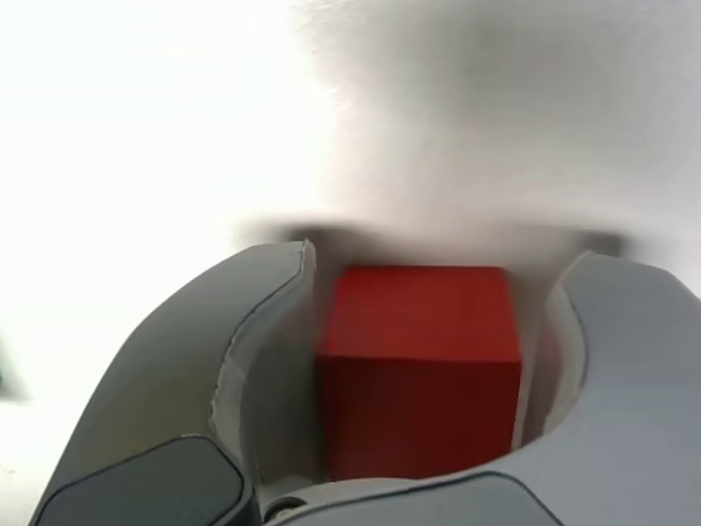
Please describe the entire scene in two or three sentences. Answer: The view looks out between two grey gripper fingers, with a red block positioned between them. The background is a pale, blurred surface that is very bright on the left and shaded towards the upper right.
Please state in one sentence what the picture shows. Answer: The picture shows a close view of a red block between the grey fingers of a gripper, against a pale, blurred background.
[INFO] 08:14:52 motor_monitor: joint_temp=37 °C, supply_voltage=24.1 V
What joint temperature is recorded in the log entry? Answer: 37 °C
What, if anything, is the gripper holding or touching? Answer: The gripper appears to be holding a red block between its fingers.
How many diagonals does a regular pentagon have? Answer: Five diagonals
If I drew a straight line from point column 475, row 282 to the red cube near column 418, row 371, how long would it be? Tell me briefly. Answer: Around 3.3 centimeters, point to point.
